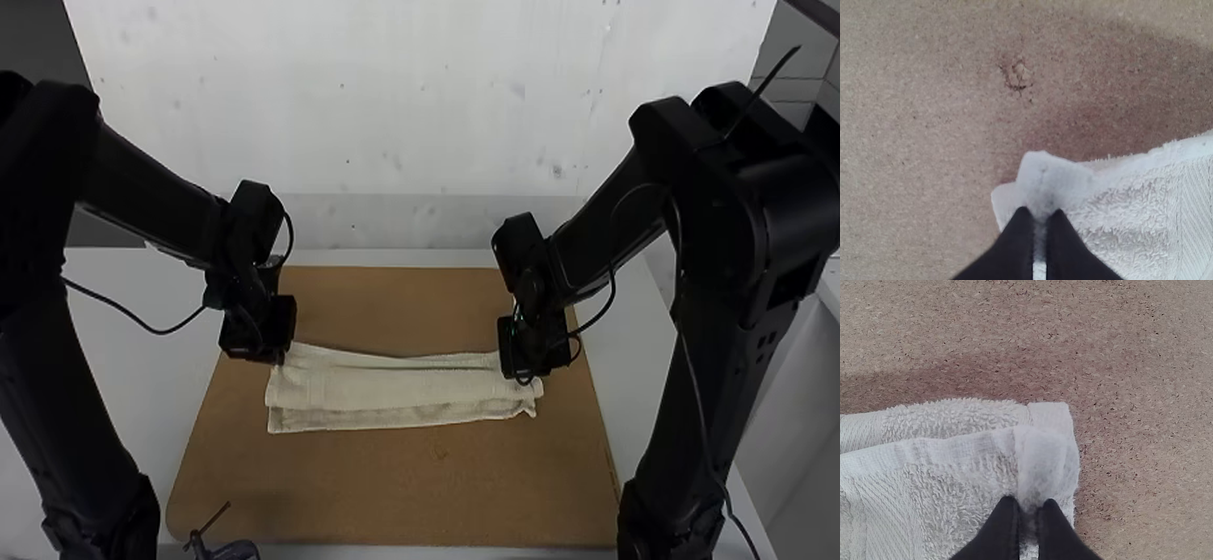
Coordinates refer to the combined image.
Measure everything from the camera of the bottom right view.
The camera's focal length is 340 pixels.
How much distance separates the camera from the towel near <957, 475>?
around 0.098 m
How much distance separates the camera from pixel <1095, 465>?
around 0.130 m
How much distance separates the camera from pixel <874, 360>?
around 0.122 m
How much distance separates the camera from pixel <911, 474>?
around 0.099 m
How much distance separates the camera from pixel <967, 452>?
around 0.098 m
